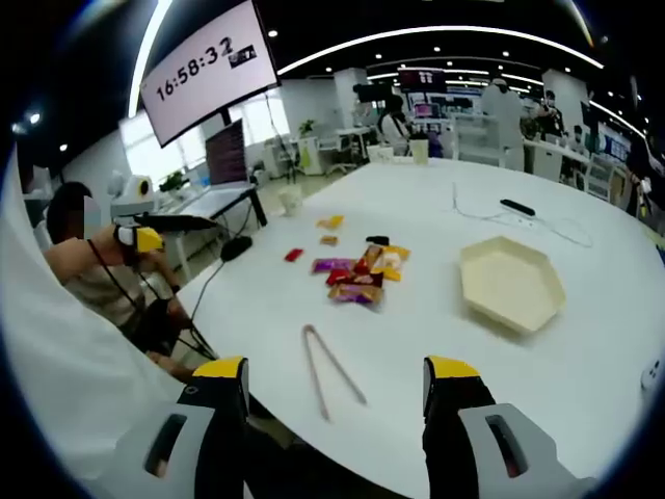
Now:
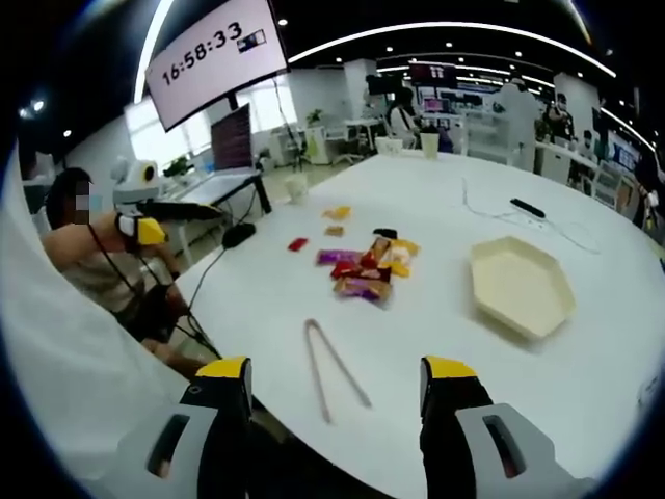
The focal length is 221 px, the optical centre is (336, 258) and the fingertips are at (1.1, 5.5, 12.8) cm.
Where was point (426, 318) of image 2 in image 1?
[418, 319]
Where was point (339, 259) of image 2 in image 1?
[333, 267]
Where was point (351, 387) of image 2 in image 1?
[349, 387]
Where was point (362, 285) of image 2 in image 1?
[355, 290]
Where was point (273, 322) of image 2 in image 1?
[272, 330]
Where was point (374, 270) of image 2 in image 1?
[367, 276]
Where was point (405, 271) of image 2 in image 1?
[397, 276]
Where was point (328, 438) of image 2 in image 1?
[328, 435]
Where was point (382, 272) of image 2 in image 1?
[375, 278]
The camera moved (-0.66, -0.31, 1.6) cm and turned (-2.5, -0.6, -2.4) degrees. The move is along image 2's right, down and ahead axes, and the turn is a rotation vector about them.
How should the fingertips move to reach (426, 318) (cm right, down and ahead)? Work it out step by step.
In image 1: (418, 319)
Lens distortion: small
Without the rotation = (418, 319) rotated by (2.5, 0.6, 2.4) degrees = (417, 312)
Parallax in x = 417 - 426 = -9 px, too small to triangulate
Depth ≈ 27.5 cm
Right of the camera ≈ 12.3 cm
Down from the camera ≈ 8.2 cm
Offset = (right, down, depth) - fingertips = (12.3, 8.2, 27.5) - (1.1, 5.5, 12.8) = (11.2, 2.7, 14.7) cm
Would closing now pinch that exact spot? no
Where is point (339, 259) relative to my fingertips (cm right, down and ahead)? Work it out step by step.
In image 1: (333, 267)
Lens distortion: small
Without the rotation = (333, 267) rotated by (2.5, 0.6, 2.4) degrees = (335, 257)
Parallax in x = 335 - 339 = -4 px, too small to triangulate
Depth ≈ 38.5 cm
Right of the camera = (x - centre x) · depth / focal length = (339 - 336) · 38.5 / 221 = 0.5 cm
Down from the camera = (y - centre y) · depth / focal length = (259 - 258) · 38.5 / 221 = 0.2 cm
Offset = (right, down, depth) - fingertips = (0.5, 0.2, 38.5) - (1.1, 5.5, 12.8) = (-0.6, -5.3, 25.7) cm
Would closing now pinch that exact spot? no
